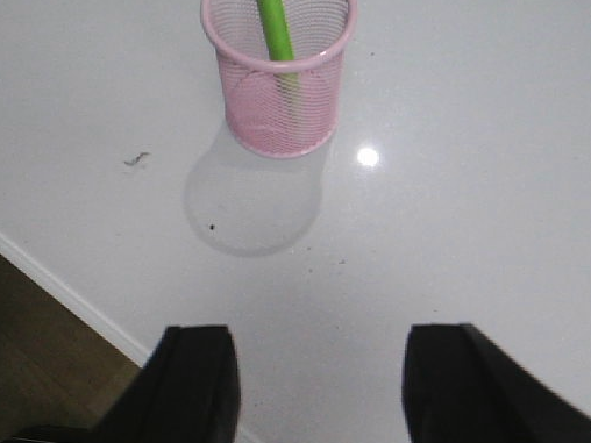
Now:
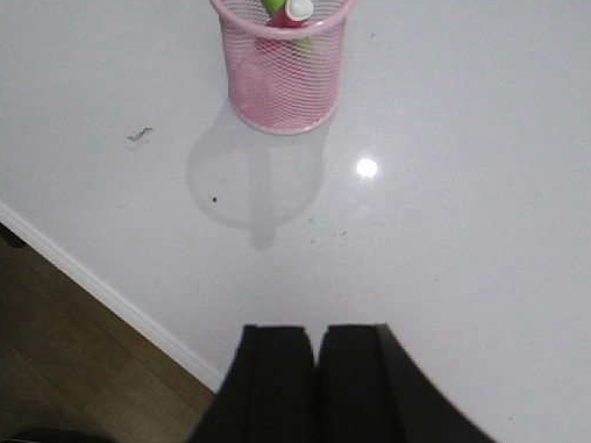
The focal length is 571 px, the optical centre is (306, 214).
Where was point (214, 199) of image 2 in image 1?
[212, 227]
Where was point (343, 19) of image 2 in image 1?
[341, 49]
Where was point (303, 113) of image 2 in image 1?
[301, 138]
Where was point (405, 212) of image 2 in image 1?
[404, 239]
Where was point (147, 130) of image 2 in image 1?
[143, 155]
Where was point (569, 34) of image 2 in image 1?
[572, 51]
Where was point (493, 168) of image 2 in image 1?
[493, 193]
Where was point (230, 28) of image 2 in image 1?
[226, 58]
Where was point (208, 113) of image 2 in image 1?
[206, 136]
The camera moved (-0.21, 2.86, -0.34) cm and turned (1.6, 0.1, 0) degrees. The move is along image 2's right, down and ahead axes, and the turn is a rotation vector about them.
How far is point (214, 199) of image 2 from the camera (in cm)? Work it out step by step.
Match in image 1: (212, 227)
Lens distortion: small
Without the rotation = (212, 227) rotated by (-1.6, -0.1, 0) degrees = (211, 243)
Parallax in y = 243 - 199 = 44 px
Pixels from centre = 243 - 214 = 29 px
Depth = (focal length · move down - pixels from centre · move ahead) / parallax = (571 · 2.86 - 29 · (-0.34)) / 44 = (1633.06 - (-9.86)) / 44 = 1642.92 / 44 = 37.3 cm
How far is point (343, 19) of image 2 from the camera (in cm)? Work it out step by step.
Match in image 1: (341, 49)
Lens distortion: small
Without the rotation = (341, 49) rotated by (-1.6, -0.1, 0) degrees = (340, 66)
Parallax in y = 66 - 19 = 47 px
Pixels from centre = 66 - 214 = -148 px
Depth = (focal length · move down - pixels from centre · move ahead) / parallax = (571 · 2.86 - (-148) · (-0.34)) / 47 = (1633.06 - 50.32) / 47 = 1582.74 / 47 = 33.7 cm
